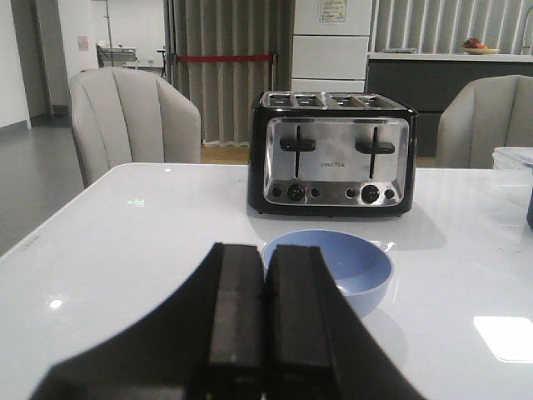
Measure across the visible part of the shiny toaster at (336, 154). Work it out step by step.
Actual size ~ 25.0 cm
Edge pixels: (250, 152), (415, 156)
Size in the image = sqrt((415 - 250)**2 + (156 - 152)**2) = 165 px
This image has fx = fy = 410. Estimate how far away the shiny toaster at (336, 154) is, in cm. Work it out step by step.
Depth = focal length * actual size / size in the image = 410 * 25.0 / 165 = 62.1 cm
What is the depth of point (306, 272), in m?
0.100
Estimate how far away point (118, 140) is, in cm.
155.9
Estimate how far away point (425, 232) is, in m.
0.617
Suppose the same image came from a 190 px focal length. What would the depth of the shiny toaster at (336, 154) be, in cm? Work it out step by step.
Depth = focal length * actual size / size in the image = 190 * 25.0 / 165 = 28.8 cm
